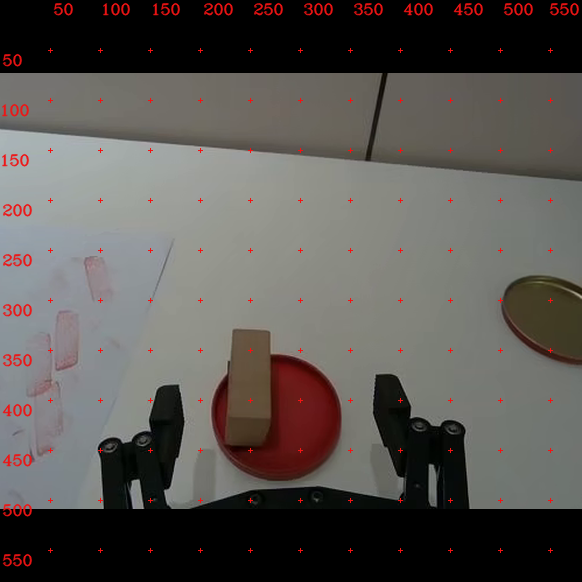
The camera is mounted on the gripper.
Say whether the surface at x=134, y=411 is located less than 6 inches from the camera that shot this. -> no
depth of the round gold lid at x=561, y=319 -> approx. 11.7 inches
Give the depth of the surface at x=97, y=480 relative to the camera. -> approx. 8.5 inches
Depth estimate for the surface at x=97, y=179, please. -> approx. 14.3 inches
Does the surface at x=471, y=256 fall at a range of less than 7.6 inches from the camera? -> no
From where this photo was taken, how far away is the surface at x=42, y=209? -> approx. 13.3 inches
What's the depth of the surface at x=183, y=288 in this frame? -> approx. 11.8 inches
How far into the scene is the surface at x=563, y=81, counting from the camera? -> approx. 13.5 inches
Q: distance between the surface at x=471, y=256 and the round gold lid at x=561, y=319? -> approx. 2.8 inches
